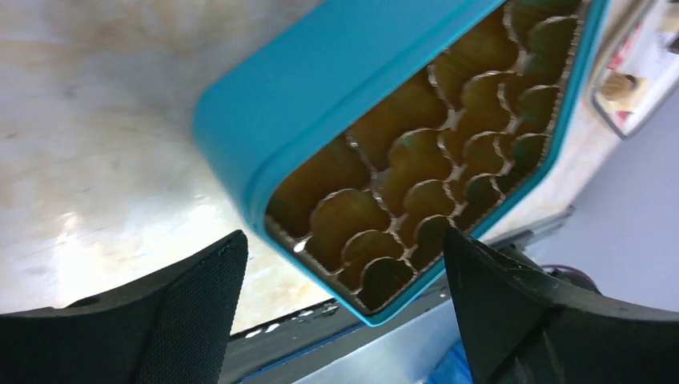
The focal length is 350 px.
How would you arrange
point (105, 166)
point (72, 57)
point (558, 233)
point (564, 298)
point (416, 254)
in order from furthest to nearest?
point (558, 233), point (416, 254), point (105, 166), point (72, 57), point (564, 298)

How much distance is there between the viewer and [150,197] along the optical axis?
0.15 metres

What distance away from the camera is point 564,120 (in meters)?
0.22

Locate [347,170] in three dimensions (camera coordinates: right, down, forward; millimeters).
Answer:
(1, -9, 138)

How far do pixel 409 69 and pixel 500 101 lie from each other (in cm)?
9.4

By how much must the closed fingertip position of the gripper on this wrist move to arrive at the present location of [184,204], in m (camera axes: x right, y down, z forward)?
(-0.074, -0.014, 0.009)

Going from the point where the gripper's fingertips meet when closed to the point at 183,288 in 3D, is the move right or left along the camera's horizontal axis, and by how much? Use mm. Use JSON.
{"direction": "left", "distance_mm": 42}

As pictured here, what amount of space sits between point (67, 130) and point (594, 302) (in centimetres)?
15.7

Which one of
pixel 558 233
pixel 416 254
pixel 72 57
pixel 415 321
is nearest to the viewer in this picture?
pixel 72 57

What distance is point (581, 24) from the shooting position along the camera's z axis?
0.550ft

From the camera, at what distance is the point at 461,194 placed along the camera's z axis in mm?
217

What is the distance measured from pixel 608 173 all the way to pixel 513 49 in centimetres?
68.1

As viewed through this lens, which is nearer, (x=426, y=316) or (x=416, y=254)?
(x=416, y=254)

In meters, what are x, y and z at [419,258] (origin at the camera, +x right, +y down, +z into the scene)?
(0.049, 0.043, 0.227)

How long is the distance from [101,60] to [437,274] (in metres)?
0.21

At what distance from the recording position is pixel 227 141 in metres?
0.12

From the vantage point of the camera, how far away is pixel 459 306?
0.13 m

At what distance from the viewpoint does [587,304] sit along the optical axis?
68 mm

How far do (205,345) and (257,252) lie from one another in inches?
4.27

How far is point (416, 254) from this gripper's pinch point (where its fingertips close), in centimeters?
8.8

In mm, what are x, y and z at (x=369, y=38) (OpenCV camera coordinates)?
(8, -52, 116)

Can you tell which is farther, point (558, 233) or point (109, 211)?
point (558, 233)

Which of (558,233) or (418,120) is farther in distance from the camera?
(558,233)

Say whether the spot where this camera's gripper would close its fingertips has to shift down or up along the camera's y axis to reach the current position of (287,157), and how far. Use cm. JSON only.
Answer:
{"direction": "up", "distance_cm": 2.9}

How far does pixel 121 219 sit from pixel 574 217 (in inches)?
32.64

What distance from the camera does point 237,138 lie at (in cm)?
11.2

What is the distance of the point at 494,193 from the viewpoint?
246 millimetres
